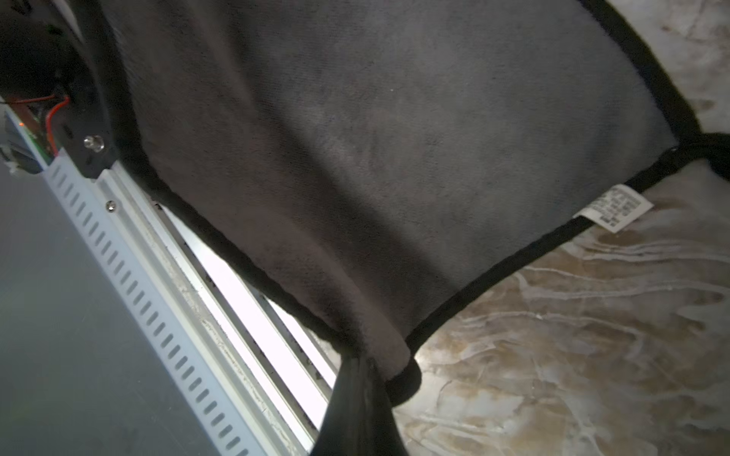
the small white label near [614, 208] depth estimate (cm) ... 14.1
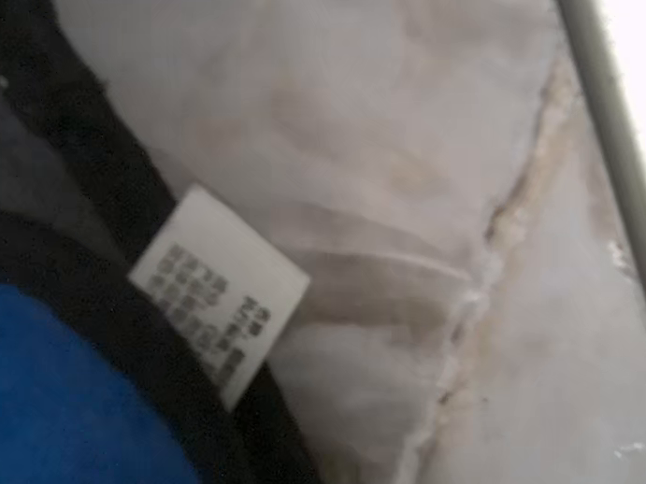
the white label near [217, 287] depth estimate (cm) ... 8.9
